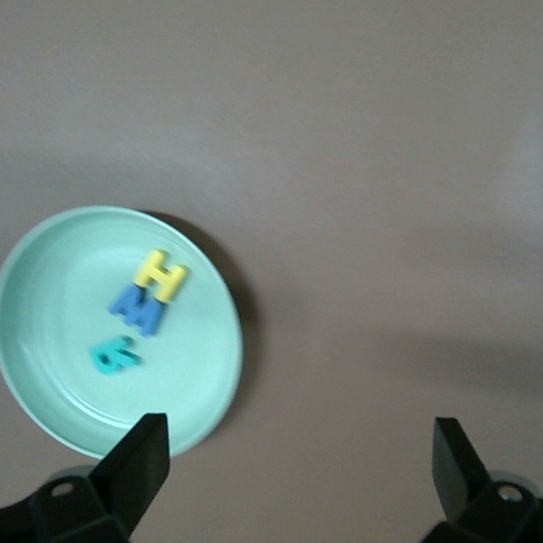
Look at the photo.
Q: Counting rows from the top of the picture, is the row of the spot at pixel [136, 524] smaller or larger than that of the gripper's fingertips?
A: larger
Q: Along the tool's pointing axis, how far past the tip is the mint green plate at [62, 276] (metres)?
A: 0.198 metres
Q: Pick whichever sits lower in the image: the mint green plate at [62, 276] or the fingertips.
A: the fingertips
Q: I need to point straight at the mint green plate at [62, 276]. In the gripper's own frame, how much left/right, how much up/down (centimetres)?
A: 20.5 centimetres left, 3.9 centimetres up
